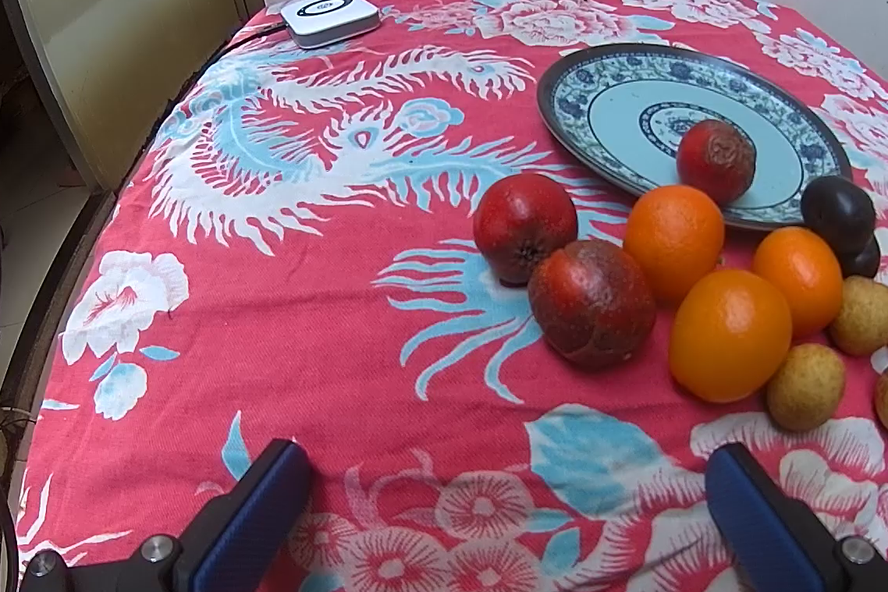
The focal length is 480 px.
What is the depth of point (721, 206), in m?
0.164
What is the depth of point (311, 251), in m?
0.157
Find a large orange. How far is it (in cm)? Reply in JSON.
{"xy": [731, 327], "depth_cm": 10.6}
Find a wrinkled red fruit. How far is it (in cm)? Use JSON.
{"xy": [593, 303], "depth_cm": 11.2}
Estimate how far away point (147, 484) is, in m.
0.104
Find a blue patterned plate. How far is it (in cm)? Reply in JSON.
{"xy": [619, 106], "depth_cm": 20.5}
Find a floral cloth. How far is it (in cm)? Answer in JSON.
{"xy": [506, 591], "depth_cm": 9.3}
